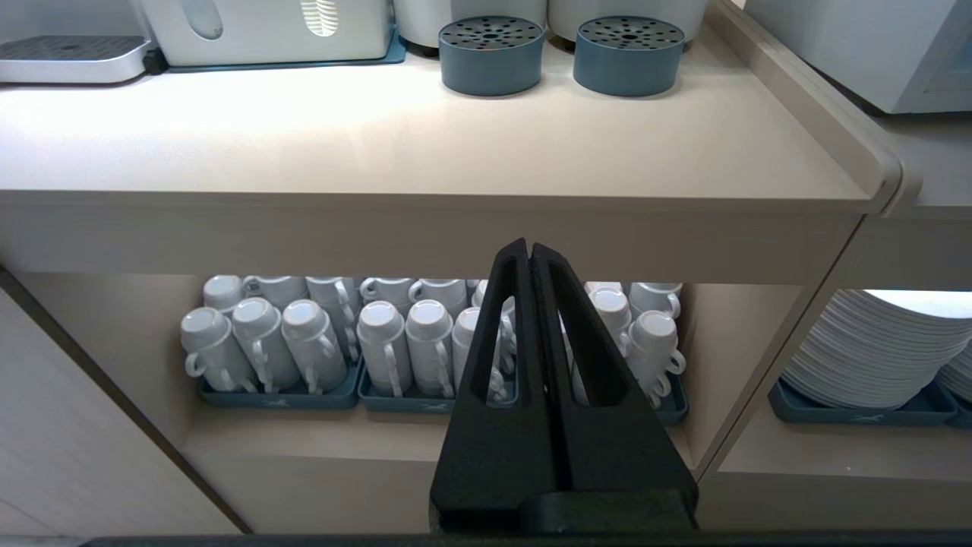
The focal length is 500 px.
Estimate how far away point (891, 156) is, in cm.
39.1
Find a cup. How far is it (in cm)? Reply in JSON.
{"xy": [217, 362], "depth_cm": 76.9}
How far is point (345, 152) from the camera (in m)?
0.466
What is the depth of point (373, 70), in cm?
62.2
